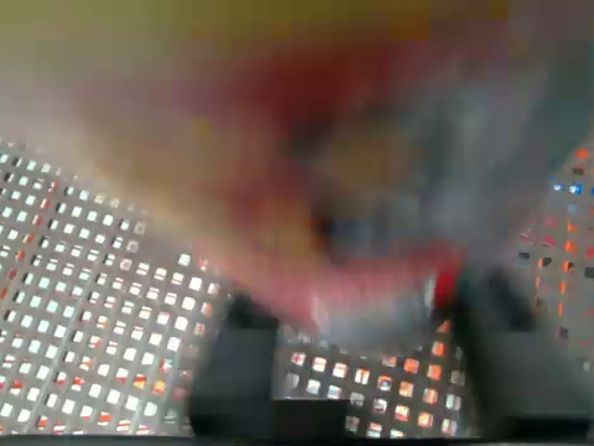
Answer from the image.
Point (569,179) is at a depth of 0.202 m.
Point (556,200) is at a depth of 0.200 m.
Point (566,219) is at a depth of 0.198 m.
